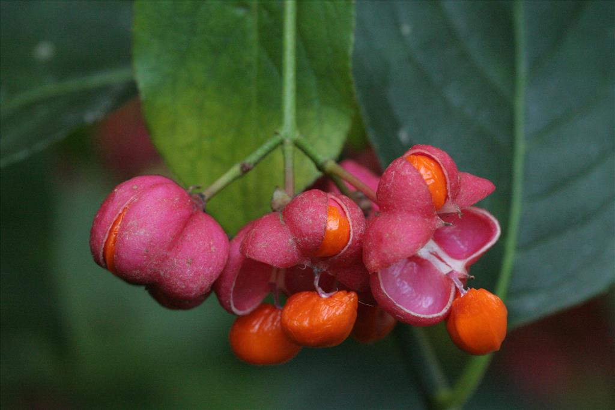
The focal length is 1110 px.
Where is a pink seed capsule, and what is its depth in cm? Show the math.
Location: (158, 240)
Edges: (106, 198), (212, 282)
Size in pixels = sqrt((212 - 106)^2 + (282 - 198)^2) = 135 px
True size ≈ 1.2 cm
Distance from the camera = focal length * true size / size in pixels = 1110 * 1.2 / 135 = 9.9 cm
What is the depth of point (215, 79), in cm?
11.5
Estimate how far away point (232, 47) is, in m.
0.114
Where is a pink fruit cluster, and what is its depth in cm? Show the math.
Location: (296, 240)
Edges: (93, 250), (496, 237)
Size in pixels = sqrt((496 - 93)^2 + (250 - 237)^2) = 403 px
True size ≈ 3.6 cm
Distance from the camera = focal length * true size / size in pixels = 1110 * 3.6 / 403 = 9.9 cm
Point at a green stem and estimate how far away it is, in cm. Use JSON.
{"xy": [333, 168], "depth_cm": 10.4}
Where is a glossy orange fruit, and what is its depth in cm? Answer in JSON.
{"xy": [319, 317], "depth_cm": 9.4}
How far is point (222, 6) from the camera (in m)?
0.113
